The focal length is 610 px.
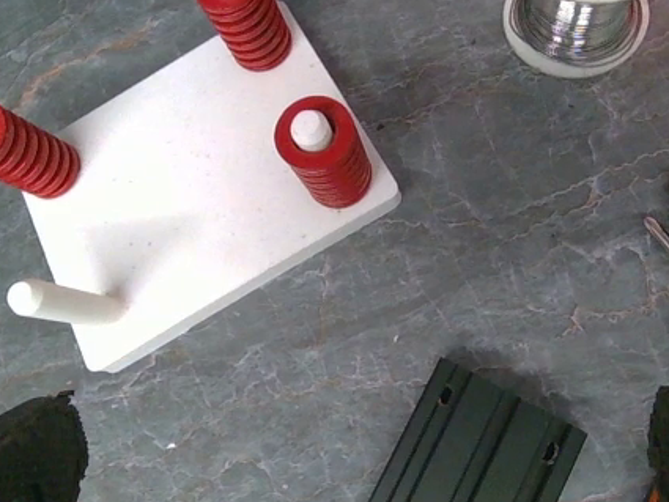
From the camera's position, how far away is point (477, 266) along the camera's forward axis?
26.1 centimetres

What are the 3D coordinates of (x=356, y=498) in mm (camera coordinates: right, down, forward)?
(9, 99, 253)

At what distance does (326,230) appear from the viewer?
0.26m

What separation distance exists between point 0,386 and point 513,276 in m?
0.24

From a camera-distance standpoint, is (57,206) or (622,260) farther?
(57,206)

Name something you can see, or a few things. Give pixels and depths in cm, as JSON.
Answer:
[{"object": "plate", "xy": [183, 206], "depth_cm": 27.9}, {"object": "black rail", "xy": [466, 498], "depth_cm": 23.6}]

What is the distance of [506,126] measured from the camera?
0.890ft

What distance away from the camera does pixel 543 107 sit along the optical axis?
26.9 cm

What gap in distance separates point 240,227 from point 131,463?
0.372ft

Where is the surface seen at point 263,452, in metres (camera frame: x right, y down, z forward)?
(-0.030, 0.084, 0.263)

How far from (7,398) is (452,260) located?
216 millimetres

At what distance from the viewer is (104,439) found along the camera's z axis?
0.28 metres

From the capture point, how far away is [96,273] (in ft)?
0.92

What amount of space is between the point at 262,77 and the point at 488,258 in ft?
0.44

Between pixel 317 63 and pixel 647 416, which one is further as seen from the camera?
pixel 317 63

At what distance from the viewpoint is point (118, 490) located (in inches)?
10.72

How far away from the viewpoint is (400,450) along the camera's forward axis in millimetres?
241

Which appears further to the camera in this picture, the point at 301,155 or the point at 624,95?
the point at 624,95
